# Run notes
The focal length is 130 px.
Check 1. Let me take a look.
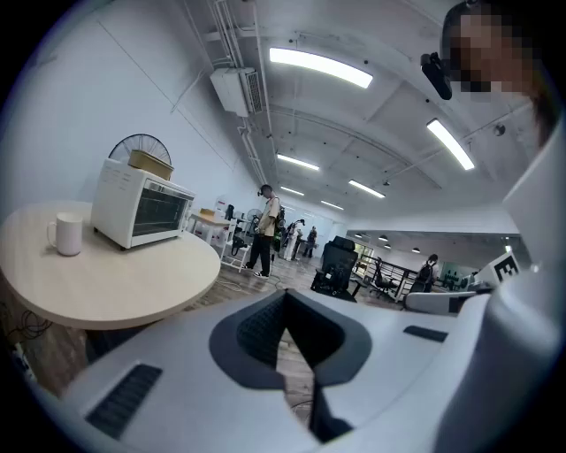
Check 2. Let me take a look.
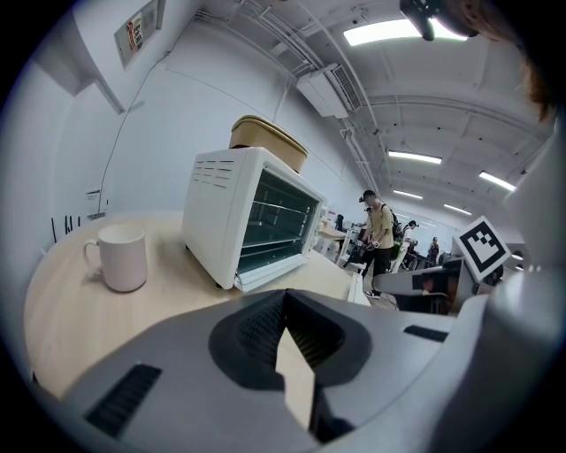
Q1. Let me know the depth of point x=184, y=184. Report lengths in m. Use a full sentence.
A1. In camera coordinates, point x=184, y=184 has a depth of 1.31 metres.

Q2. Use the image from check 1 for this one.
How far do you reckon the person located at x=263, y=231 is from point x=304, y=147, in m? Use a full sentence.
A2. The real-world distance between the person located at x=263, y=231 and point x=304, y=147 is approximately 3.13 metres.

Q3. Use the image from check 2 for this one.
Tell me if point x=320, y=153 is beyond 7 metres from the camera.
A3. Nope

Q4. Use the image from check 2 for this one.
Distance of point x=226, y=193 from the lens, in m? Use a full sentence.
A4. From the look of it, point x=226, y=193 is 0.21 metres from the camera.

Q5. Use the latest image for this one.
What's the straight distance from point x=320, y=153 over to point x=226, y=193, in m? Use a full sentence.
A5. The Euclidean distance from point x=320, y=153 to point x=226, y=193 measures 3.04 metres.

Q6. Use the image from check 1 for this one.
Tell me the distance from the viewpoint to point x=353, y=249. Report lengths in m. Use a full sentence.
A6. Seen from the camera, point x=353, y=249 lies at a depth of 1.70 metres.

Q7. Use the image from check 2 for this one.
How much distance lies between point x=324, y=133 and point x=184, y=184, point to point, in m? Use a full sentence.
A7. Measured point to point, point x=324, y=133 and point x=184, y=184 are 2.86 metres apart.

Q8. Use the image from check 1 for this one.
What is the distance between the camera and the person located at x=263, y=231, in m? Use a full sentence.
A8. The photo places the person located at x=263, y=231 at a depth of 2.34 metres.

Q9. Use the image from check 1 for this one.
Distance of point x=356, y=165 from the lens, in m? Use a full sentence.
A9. Point x=356, y=165 lies at roughly 3.67 metres from the camera.

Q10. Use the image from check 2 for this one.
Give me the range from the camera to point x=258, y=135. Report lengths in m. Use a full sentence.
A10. Point x=258, y=135 sits 0.20 metres from the camera.

